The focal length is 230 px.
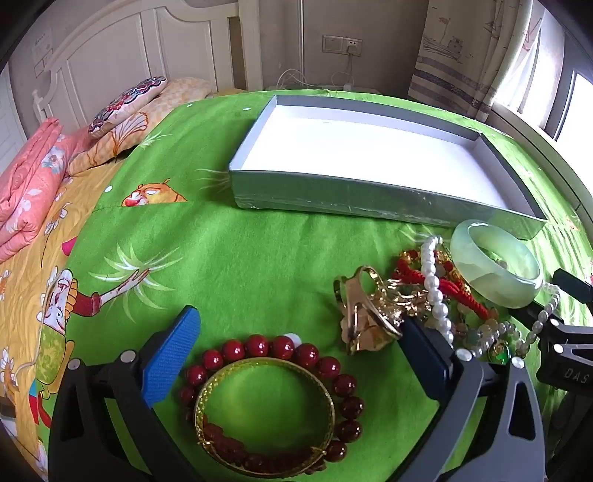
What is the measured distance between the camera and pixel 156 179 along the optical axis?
0.612ft

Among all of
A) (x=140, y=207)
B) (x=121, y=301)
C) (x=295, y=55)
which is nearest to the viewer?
(x=121, y=301)

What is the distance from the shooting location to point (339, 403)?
0.086 meters

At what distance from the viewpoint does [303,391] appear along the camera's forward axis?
91 mm

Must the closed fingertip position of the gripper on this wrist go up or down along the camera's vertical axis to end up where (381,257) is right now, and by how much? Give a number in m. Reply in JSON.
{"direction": "up", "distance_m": 0.026}

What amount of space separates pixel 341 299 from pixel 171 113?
1.334 feet

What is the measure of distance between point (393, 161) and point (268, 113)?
137mm

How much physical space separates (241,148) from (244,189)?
34mm

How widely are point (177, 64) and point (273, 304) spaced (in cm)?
111.3

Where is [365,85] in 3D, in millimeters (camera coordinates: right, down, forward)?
(328, -736, 841)

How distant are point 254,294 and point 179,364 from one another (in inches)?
2.19

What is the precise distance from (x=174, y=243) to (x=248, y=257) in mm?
55

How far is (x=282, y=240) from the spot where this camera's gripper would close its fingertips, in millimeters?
40

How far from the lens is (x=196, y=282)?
12.4 cm

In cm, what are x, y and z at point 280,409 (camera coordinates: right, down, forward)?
(-0.7, 7.7, 8.6)

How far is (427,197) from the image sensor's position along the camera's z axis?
0.426ft

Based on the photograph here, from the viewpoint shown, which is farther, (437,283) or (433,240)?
(433,240)

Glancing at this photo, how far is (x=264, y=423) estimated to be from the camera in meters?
0.081

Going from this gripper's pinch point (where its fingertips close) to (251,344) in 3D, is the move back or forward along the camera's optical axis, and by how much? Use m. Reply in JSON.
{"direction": "back", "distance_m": 0.033}

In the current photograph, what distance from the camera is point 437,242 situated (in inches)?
4.81

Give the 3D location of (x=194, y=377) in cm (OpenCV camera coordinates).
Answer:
(-4.8, 6.3, 8.7)

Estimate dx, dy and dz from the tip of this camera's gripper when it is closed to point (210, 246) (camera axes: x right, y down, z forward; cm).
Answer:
(-5.4, -3.3, 0.8)

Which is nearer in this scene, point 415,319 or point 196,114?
point 415,319

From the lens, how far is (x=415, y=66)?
578mm

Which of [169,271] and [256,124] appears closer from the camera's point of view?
[169,271]

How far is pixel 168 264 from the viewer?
13.0 centimetres

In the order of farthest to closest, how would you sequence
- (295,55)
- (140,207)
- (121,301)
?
(295,55) > (140,207) > (121,301)
